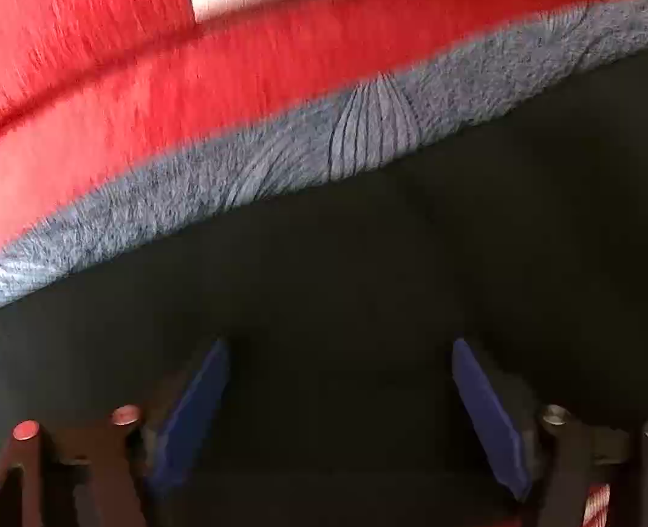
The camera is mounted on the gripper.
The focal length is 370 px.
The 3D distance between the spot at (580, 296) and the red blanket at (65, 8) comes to 10 inches.
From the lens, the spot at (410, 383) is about 5 inches away.
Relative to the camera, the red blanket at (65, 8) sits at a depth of 5 inches.
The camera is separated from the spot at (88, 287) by 6 inches.
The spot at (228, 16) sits 6 inches from the camera.
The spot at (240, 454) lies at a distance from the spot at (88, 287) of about 4 inches.
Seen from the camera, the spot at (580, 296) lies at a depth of 5 inches.
